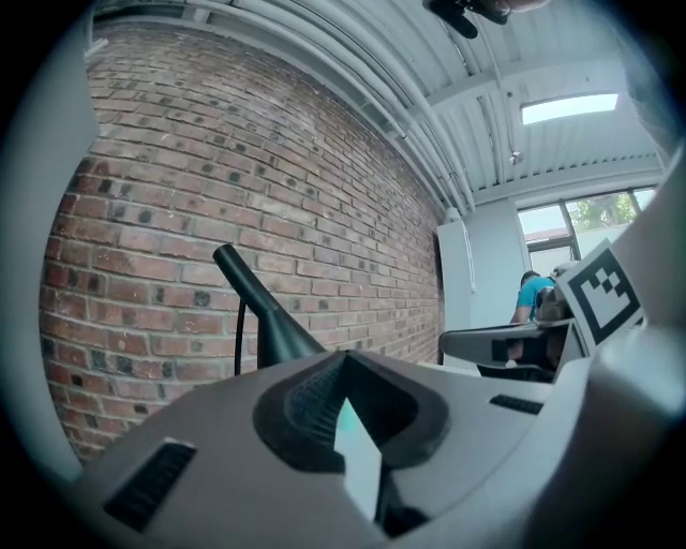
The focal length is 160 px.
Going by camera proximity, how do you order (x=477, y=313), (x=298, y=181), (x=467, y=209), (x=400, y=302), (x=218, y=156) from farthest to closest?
1. (x=467, y=209)
2. (x=477, y=313)
3. (x=400, y=302)
4. (x=298, y=181)
5. (x=218, y=156)

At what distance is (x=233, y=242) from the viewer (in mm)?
371

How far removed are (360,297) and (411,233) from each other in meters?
0.739

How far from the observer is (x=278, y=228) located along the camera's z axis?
18.20 inches

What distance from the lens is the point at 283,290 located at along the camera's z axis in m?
0.457

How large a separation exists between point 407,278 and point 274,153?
959 millimetres

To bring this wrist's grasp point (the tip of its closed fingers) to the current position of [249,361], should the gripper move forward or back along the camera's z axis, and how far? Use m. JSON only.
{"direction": "forward", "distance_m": 0.251}

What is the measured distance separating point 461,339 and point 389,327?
28.48 inches

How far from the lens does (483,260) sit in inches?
78.01

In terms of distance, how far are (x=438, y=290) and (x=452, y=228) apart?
2.036ft

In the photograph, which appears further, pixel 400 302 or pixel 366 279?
pixel 400 302

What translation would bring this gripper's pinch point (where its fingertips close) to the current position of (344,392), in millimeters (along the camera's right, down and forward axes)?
(-8, 28, -13)

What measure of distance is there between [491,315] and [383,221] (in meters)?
2.279

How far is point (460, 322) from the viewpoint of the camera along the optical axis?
3.953 feet

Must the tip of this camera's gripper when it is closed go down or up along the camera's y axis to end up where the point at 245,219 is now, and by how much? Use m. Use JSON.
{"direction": "up", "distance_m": 0.206}

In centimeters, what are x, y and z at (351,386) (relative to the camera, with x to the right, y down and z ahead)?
(0.4, 7.5, 9.5)

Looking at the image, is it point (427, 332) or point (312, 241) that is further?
point (427, 332)

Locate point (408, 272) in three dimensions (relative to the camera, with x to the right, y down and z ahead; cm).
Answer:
(42.6, -0.7, 102.6)

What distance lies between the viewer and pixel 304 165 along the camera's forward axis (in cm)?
54.7

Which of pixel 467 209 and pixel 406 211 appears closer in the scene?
pixel 406 211

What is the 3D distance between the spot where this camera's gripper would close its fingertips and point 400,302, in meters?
0.869

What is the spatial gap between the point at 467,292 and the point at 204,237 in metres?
1.687

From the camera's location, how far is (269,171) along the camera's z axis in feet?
1.477

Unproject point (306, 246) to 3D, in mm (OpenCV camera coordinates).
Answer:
(-127, -93, 524)

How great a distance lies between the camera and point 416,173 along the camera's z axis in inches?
60.20

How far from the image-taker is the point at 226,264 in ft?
0.820

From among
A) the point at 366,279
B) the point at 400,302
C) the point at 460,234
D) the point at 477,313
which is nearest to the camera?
the point at 366,279
